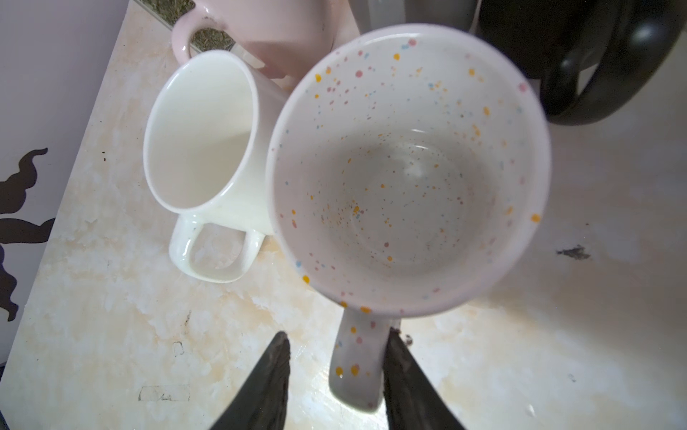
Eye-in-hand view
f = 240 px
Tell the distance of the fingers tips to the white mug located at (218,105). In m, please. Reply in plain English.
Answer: About 0.143 m from the white mug located at (218,105).
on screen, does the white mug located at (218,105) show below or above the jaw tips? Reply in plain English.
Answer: The white mug located at (218,105) appears above the jaw tips in the 2D image.
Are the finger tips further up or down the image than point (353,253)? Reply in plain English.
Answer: The finger tips are further down in the image.
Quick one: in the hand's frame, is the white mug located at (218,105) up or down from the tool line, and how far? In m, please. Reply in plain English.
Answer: For the arm to point straight at the white mug located at (218,105), its up/down shift in the gripper's frame is 0.071 m up.
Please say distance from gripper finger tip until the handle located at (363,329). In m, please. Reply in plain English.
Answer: About 0.019 m.
